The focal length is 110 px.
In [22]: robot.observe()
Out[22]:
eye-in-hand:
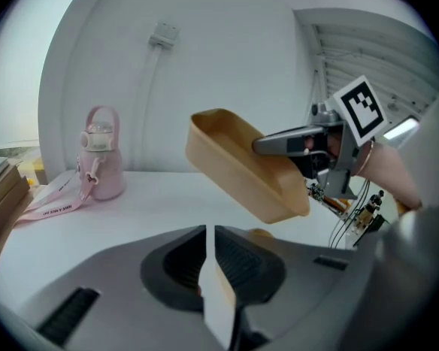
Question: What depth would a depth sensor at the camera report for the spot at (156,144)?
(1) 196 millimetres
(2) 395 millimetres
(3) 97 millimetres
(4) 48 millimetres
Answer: 2

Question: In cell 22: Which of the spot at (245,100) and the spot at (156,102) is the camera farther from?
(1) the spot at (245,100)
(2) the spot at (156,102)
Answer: 1

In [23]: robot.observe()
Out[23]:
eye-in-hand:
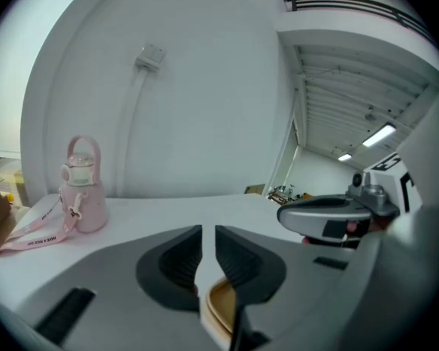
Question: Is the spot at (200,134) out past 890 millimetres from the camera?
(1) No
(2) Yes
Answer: 1

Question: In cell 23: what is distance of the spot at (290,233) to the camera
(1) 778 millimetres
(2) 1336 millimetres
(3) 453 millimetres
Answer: 3

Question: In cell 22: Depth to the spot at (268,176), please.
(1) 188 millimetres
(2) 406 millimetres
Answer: 1

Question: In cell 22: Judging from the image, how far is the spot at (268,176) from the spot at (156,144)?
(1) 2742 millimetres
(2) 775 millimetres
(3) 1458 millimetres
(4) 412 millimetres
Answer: 4

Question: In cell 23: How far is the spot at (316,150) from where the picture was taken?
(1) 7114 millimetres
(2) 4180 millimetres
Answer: 2

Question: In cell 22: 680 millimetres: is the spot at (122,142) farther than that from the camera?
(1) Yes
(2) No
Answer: 2

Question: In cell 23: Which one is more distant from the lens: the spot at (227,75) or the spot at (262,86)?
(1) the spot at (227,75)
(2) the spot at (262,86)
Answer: 2

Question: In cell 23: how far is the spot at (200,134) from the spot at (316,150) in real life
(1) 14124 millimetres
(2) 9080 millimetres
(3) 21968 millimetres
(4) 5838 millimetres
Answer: 4

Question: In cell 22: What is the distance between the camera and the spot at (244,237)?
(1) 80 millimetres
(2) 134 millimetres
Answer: 1

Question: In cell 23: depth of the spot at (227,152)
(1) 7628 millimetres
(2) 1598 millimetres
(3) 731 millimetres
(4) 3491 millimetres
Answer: 3

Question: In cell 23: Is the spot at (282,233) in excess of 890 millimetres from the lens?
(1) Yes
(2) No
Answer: 2

